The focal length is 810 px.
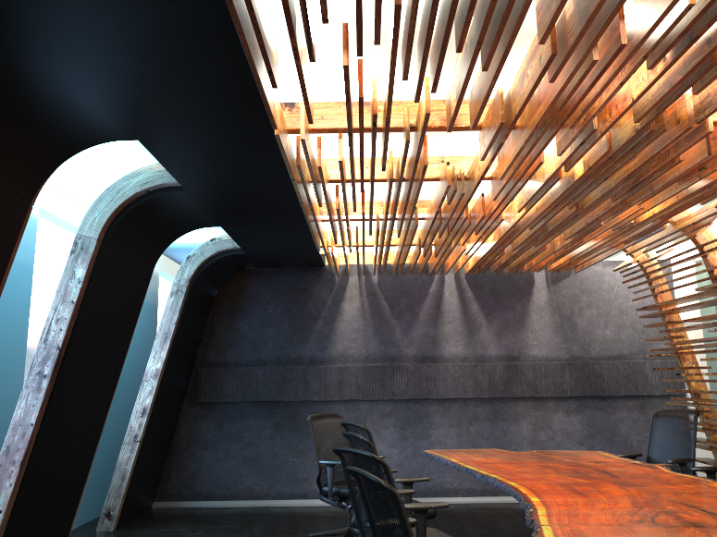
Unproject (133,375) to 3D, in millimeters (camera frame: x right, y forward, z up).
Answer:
(-3157, 11685, -1485)

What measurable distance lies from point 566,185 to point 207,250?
4.98 meters

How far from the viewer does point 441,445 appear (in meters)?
11.0

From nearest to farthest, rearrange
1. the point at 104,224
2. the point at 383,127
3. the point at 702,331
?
the point at 383,127 < the point at 104,224 < the point at 702,331

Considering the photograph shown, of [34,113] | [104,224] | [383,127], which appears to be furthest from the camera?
[104,224]

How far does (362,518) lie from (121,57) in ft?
8.88

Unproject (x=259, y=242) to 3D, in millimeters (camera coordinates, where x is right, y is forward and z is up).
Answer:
(-1092, 8984, 289)

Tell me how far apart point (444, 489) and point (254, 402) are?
106 inches

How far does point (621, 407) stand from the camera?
36.2 ft

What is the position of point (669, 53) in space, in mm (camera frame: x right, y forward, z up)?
(1389, 3532, 957)

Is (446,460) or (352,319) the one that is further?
(352,319)

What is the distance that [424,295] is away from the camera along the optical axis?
1123 cm

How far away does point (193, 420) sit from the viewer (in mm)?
11047

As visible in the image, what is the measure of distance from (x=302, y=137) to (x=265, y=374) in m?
6.89

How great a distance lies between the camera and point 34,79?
393cm

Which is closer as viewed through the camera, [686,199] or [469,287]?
[686,199]

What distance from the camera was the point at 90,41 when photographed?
3515 mm

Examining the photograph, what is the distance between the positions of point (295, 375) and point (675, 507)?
6.72 metres

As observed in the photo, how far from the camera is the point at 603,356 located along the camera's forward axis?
11111mm

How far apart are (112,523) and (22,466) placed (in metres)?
3.40

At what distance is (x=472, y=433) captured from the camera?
10995 mm

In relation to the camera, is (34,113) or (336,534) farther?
(336,534)

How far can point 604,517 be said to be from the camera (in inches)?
183
